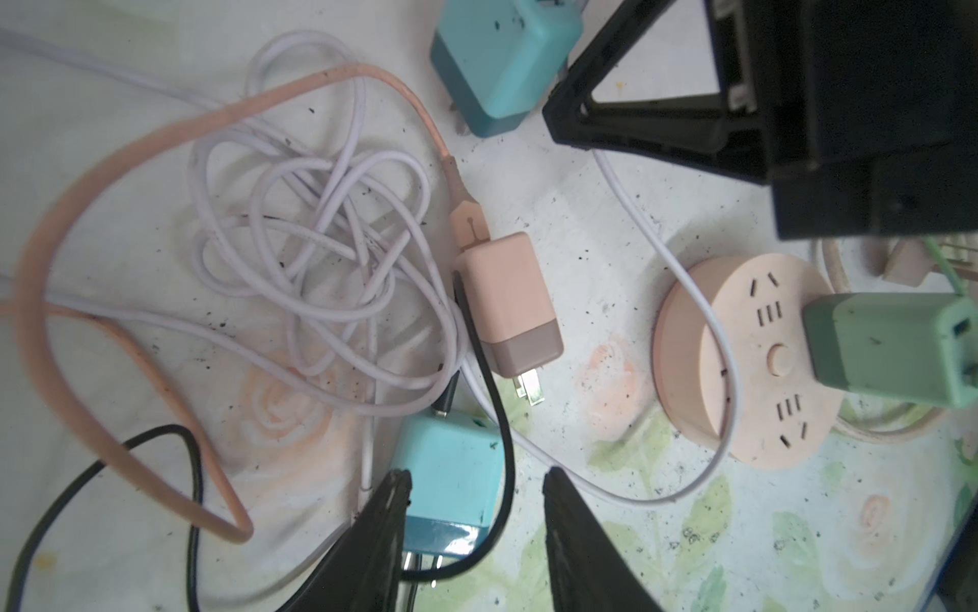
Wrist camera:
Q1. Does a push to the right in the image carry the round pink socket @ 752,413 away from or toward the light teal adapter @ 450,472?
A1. away from

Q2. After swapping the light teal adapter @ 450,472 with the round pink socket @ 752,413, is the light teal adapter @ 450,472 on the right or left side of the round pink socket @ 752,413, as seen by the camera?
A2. right

